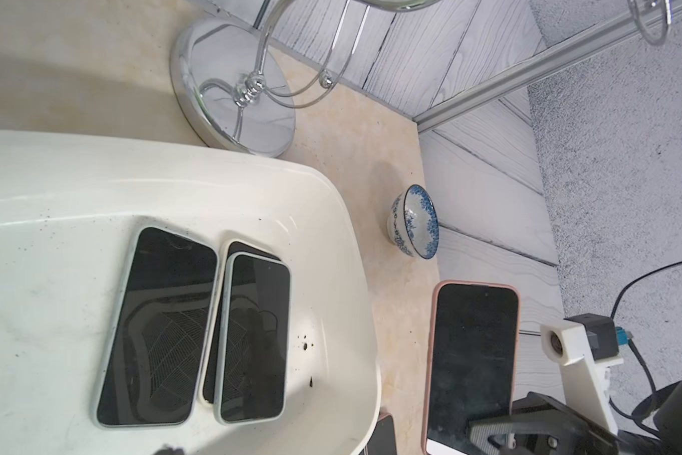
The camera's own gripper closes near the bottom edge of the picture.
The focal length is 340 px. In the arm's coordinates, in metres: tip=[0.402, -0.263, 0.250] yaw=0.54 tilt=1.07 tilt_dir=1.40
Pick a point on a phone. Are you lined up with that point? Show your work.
Phone: at (472, 352)
Where the gripper would land if it went straight down: (85, 397)
Offset right in the image ≈ 0.189 m
Offset up in the image ≈ 0.028 m
Image right, in the arm's axes = (cos(yaw), sin(yaw)) = (cos(0.54), sin(0.54)) = (0.858, 0.514)
Image up, in the arm's axes = (-sin(yaw), cos(yaw)) = (-0.514, 0.858)
Move = offset right × image right + offset up × image up = 0.189 × (0.858, 0.514) + 0.028 × (-0.514, 0.858) = (0.148, 0.121) m
Target = tip + move = (0.402, -0.263) + (0.148, 0.121) = (0.550, -0.142) m
Length of the move = √(0.148² + 0.121²) = 0.191 m
Lined up (within 0.02 m)? 0.191 ≥ 0.02, so no
